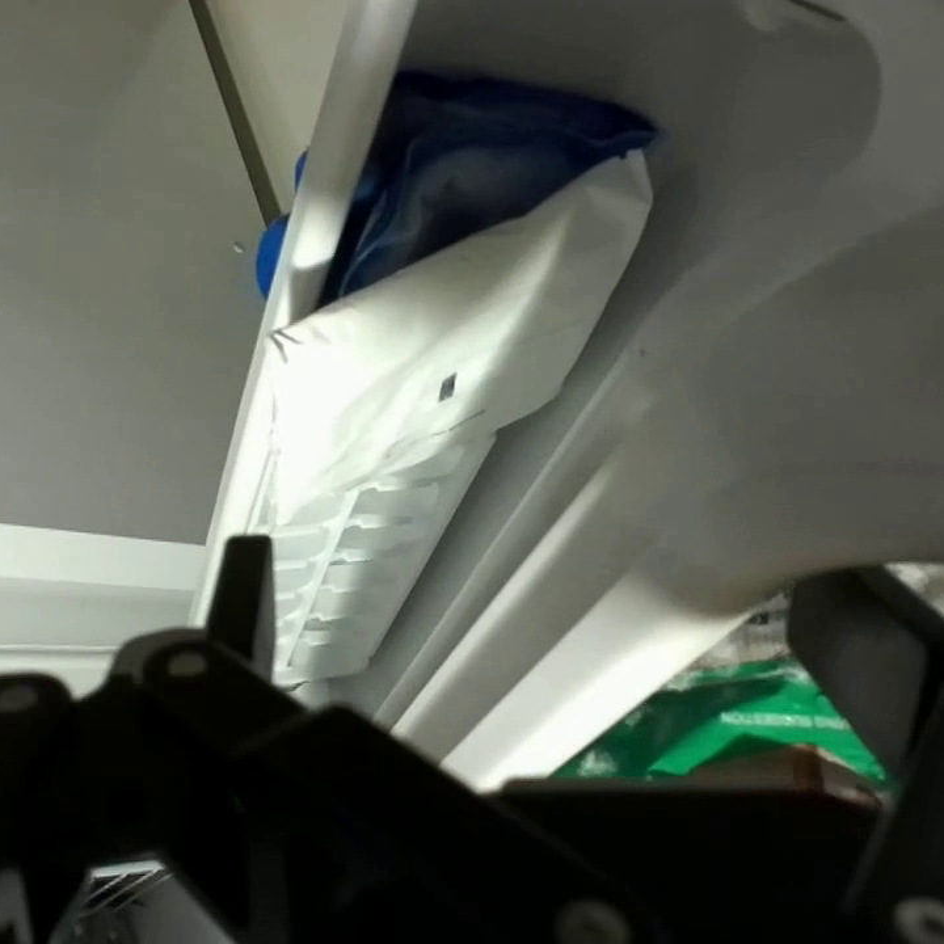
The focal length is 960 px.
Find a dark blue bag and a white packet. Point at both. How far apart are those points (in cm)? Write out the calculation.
Dark blue bag: pixel (497, 172), depth ≈ 31.0 cm
White packet: pixel (458, 354), depth ≈ 33.1 cm
Offset in the image plane ≈ 5.7 cm
Depth offset = 33.1 - 31.0 = 2.1 cm
Total distance = sqrt(offset in the image plane^2 + depth offset^2) = sqrt(5.7^2 + 2.1^2) = 6.1 cm
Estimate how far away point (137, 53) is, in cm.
113.3
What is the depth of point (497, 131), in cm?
31.4
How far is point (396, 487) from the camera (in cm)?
48.6
